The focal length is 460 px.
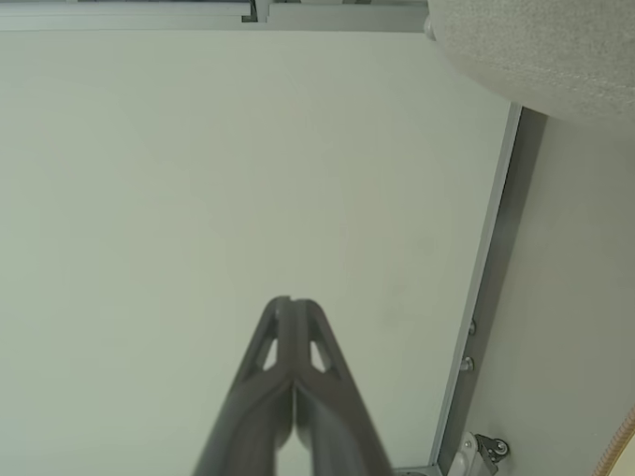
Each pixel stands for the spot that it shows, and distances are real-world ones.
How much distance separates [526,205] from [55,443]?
1.088m

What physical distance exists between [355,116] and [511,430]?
26.66 inches

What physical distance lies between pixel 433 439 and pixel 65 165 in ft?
3.209

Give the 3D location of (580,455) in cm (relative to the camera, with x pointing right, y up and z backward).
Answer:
(41.1, -34.1, -71.9)

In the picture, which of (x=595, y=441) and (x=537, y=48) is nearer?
(x=537, y=48)

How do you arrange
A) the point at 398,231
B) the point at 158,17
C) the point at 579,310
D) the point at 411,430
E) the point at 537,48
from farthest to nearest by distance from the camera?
1. the point at 411,430
2. the point at 398,231
3. the point at 579,310
4. the point at 158,17
5. the point at 537,48

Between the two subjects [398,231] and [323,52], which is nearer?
[323,52]

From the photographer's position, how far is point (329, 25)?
0.694 meters

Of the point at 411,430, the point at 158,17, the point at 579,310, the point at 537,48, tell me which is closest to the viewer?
the point at 537,48

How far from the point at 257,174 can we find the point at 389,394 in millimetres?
570

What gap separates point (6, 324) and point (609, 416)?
101.6 centimetres

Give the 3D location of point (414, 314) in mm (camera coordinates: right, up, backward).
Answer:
(193, -154, -924)

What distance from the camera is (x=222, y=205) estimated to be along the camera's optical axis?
77.8 cm

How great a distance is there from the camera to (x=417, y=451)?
3.567 feet

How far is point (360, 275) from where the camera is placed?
87.1 centimetres

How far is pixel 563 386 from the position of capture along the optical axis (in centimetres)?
76.3

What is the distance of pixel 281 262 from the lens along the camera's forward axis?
0.836 m

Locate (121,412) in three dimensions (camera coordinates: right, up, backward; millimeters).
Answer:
(-419, -374, -921)

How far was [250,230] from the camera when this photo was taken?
0.804 m

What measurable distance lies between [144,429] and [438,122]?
85.1cm

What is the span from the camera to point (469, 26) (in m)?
0.359

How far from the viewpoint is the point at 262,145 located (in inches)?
29.47

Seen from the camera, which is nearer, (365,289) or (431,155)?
(431,155)
